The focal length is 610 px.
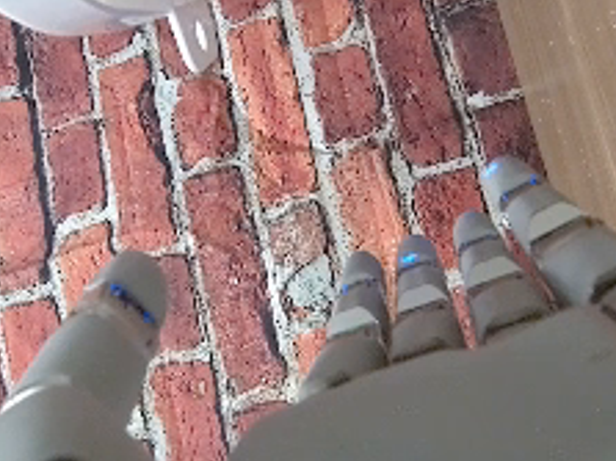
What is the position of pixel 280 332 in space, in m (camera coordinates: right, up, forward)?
(-0.024, -0.083, 0.554)

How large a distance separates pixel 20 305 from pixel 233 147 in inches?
9.76

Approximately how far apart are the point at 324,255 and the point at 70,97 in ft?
0.994

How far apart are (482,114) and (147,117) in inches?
12.56

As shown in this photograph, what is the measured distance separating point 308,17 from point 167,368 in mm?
333

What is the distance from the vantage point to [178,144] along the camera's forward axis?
59.4 centimetres

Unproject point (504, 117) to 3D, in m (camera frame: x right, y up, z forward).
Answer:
(0.173, 0.092, 0.532)

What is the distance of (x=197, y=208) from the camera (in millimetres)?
580

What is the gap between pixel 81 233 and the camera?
60.0 cm

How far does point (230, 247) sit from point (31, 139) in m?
0.238

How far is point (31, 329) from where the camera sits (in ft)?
1.953

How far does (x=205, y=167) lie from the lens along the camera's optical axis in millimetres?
585

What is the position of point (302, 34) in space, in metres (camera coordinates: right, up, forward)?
(-0.005, 0.175, 0.588)

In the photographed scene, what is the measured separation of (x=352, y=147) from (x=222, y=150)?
0.124m

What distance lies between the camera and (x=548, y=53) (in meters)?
0.425

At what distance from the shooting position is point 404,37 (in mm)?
564

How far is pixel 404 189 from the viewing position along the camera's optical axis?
542 mm

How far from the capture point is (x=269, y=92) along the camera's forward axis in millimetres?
586
